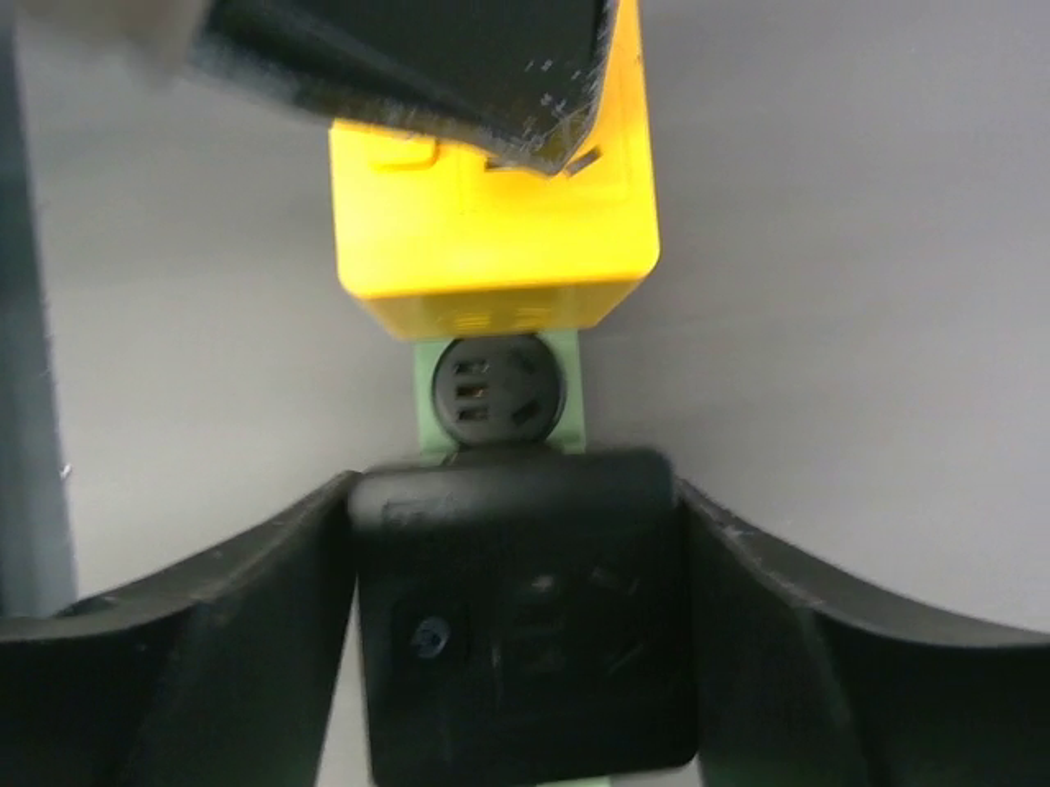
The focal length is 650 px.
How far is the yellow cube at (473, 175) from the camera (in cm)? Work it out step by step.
Actual size ~ 5.8 cm
Endpoints: (334, 188), (651, 159)
Size in pixels = sqrt((651 - 334)**2 + (188 - 159)**2) = 318 px
Depth = focal length * actual size / size in pixels = 650 * 5.8 / 318 = 11.9 cm
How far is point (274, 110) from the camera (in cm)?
20.6
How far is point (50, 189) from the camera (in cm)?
20.1
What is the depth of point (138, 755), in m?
0.064
